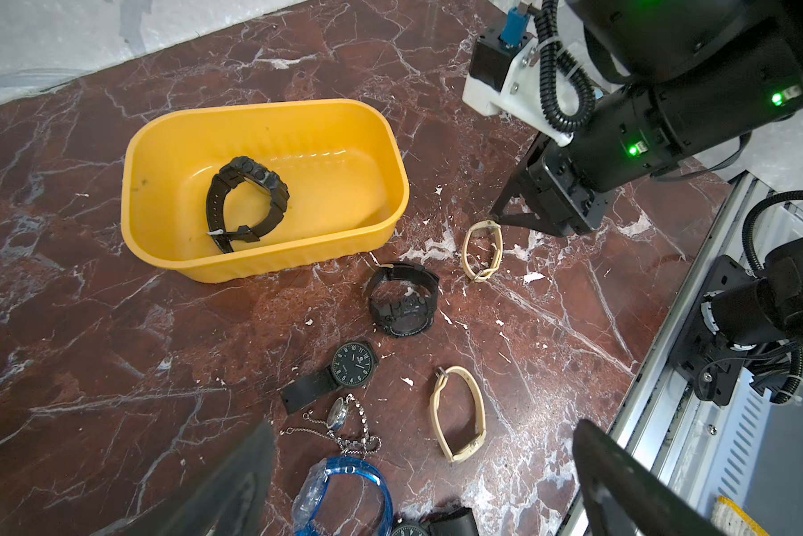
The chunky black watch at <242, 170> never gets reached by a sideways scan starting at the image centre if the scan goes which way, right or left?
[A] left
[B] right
B
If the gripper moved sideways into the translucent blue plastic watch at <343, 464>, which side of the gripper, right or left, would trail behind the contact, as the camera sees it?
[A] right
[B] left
A
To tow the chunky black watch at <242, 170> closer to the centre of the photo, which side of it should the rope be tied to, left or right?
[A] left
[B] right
B
